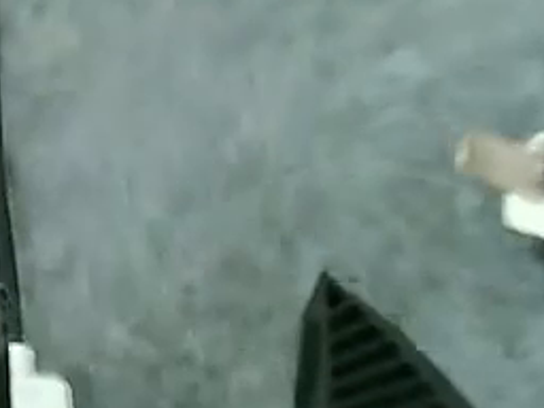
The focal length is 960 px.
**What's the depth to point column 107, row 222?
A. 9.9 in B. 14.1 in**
A

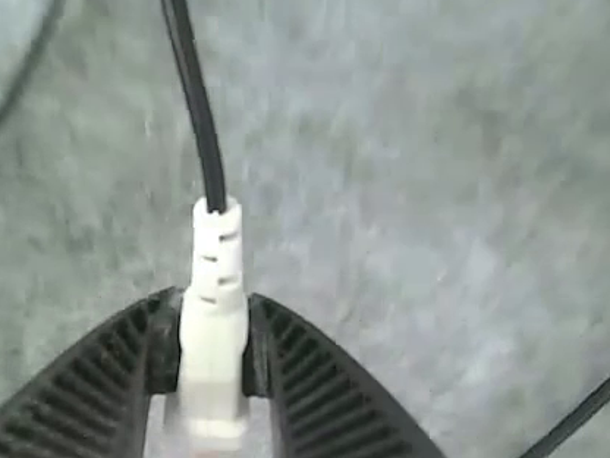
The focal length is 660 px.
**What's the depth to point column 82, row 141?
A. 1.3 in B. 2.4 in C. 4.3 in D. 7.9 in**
D

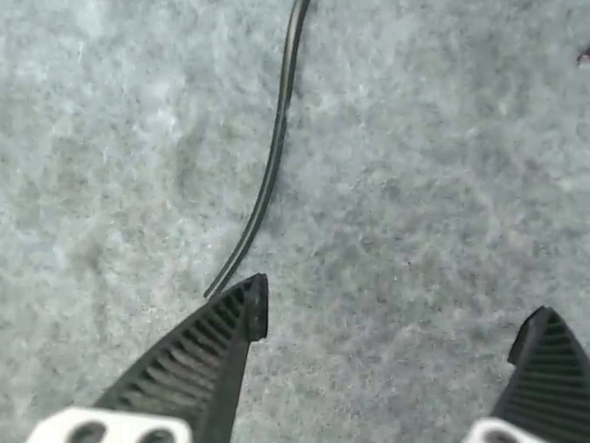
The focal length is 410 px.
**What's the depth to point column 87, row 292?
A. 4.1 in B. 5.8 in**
B

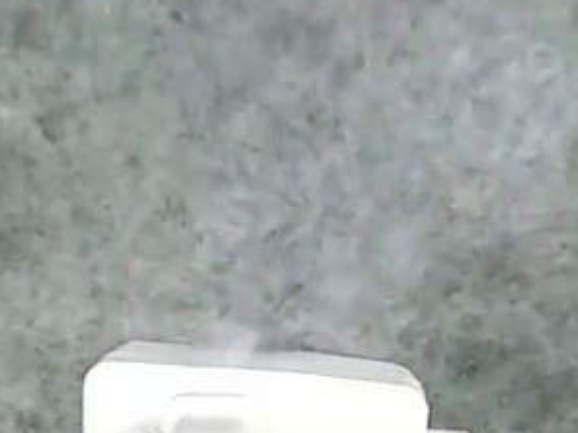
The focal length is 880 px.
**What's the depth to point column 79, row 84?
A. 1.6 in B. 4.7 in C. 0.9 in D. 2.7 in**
B

